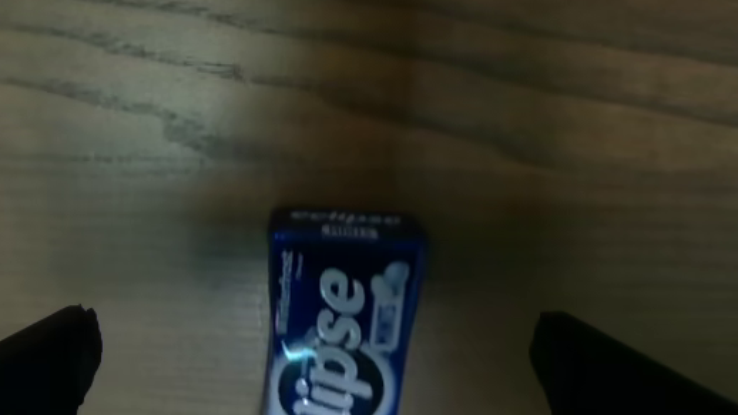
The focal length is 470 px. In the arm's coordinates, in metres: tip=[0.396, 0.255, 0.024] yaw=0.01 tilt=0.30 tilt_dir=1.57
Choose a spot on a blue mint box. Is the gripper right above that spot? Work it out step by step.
Blue mint box: at (346, 255)
Going straight down, the gripper lands at: (322, 291)
Gap right in the image ≈ 0.005 m
Gap up in the image ≈ 0.009 m
Image right, in the arm's axes = (cos(yaw), sin(yaw)) = (cos(0.01), sin(0.01)) = (1.000, 0.010)
Image up, in the arm's axes = (-sin(yaw), cos(yaw)) = (-0.010, 1.000)
Move = gap right × image right + gap up × image up = 0.005 × (1.000, 0.010) + 0.009 × (-0.010, 1.000) = (0.005, 0.009) m
Target = tip + move = (0.396, 0.255) + (0.005, 0.009) = (0.401, 0.264) m
Distance to move = √(0.005² + 0.009²) = 0.010 m
Lined up (within 0.02 m)? 0.010 < 0.02, so yes
